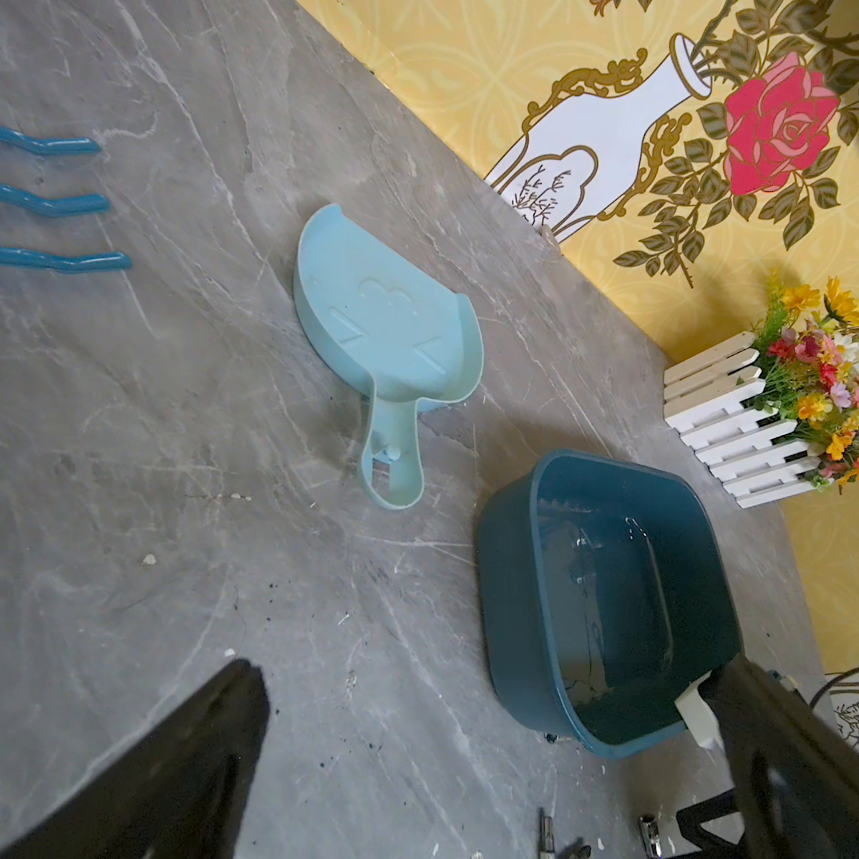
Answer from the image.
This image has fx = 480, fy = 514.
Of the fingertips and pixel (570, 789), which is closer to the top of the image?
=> The fingertips are nearer the top of the image than pixel (570, 789).
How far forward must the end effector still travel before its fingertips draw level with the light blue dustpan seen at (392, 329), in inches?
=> That'd be 10.6 inches.
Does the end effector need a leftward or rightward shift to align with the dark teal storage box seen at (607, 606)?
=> From what I can see, right.
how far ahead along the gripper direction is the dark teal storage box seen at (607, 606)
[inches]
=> Approx. 8.9 inches.
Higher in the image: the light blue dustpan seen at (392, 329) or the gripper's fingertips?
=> In the image, the light blue dustpan seen at (392, 329) appears higher than the gripper's fingertips.
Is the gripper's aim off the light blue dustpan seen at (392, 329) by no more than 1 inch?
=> no
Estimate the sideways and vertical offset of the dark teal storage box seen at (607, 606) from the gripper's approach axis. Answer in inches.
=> Move 4.0 inches to the right and 8.8 inches down.
